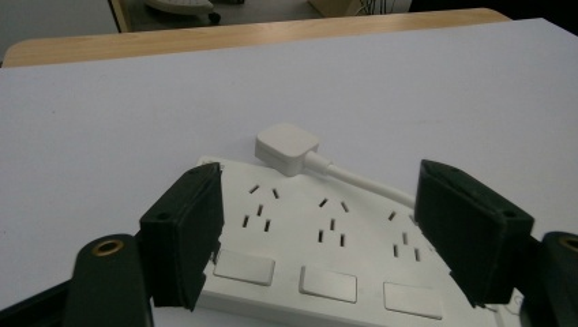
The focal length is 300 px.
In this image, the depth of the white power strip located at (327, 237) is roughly 0.171 m.
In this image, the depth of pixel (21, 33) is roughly 1.097 m.
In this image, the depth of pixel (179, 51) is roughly 0.356 m.
